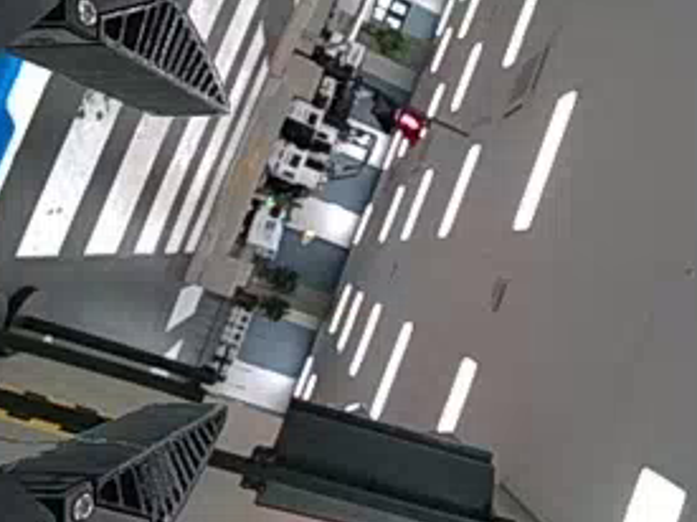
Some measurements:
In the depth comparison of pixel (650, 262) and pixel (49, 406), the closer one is pixel (49, 406).
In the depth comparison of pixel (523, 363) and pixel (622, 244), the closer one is pixel (622, 244).
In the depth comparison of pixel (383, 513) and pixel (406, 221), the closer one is pixel (383, 513).
